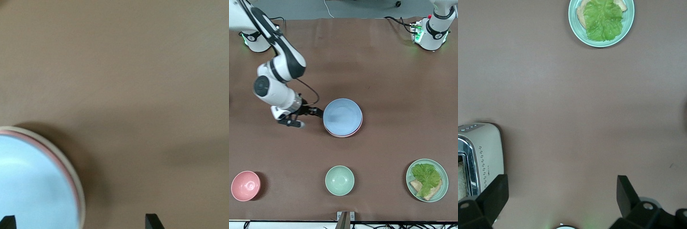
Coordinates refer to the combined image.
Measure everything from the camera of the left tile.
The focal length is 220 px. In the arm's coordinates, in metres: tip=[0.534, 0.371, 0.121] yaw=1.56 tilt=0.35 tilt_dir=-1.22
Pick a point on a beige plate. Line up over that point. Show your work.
Beige plate: pixel (67, 161)
Where the gripper would land: (117, 164)
Gap right in the picture: about -0.059 m
Gap up in the picture: about 0.004 m
Picture right, in the arm's axes = (cos(yaw), sin(yaw)) = (cos(1.56), sin(1.56)) = (0.011, 1.000)
Picture up, in the arm's axes = (-sin(yaw), cos(yaw)) = (-1.000, 0.011)
Move = gap right * picture right + gap up * picture up = -0.059 * (0.011, 1.000) + 0.004 * (-1.000, 0.011) = (-0.005, -0.059) m
New position = tip + move = (0.534, 0.371) + (-0.005, -0.059) = (0.529, 0.312) m
Distance to move = sqrt((-0.005)^2 + (-0.059)^2) = 0.059 m
Lined up already (within 0.02 m)? 0.059 >= 0.02, so no
